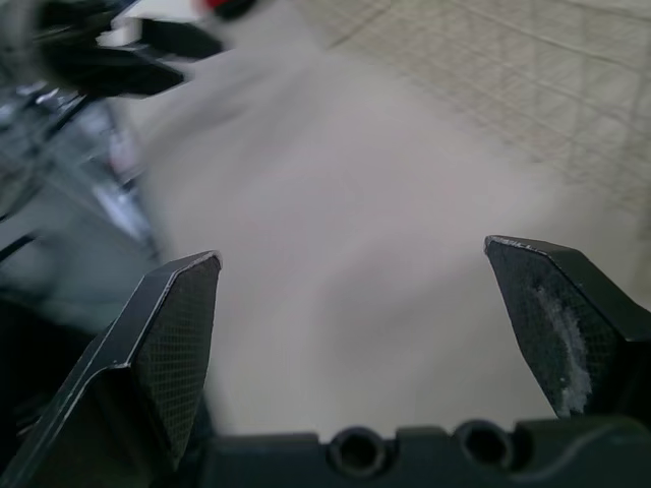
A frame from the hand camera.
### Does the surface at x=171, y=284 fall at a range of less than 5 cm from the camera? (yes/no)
No

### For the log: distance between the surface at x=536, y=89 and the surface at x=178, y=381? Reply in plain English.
Roughly 18.9 cm.

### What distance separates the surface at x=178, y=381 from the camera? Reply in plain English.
Roughly 7.0 cm.

